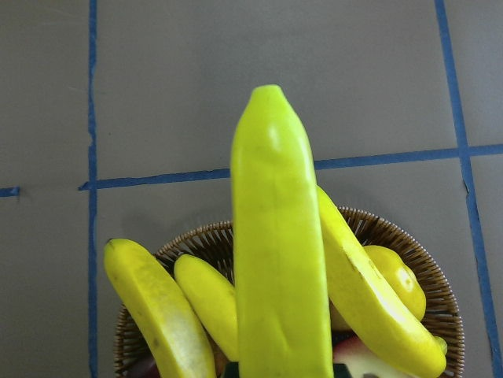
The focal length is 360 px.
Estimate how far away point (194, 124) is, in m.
0.41
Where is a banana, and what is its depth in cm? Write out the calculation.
Location: (167, 320)
Edge pixels: (136, 322), (184, 296)
Span in pixels = √((184 − 136)² + (322 − 296)²) = 55 px
Physical span ≈ 4.3 cm
Depth = focal length × physical span ÷ span in pixels = 360 × 4.3 ÷ 55 = 28.1 cm
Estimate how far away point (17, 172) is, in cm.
42.0
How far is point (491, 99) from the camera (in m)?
0.38
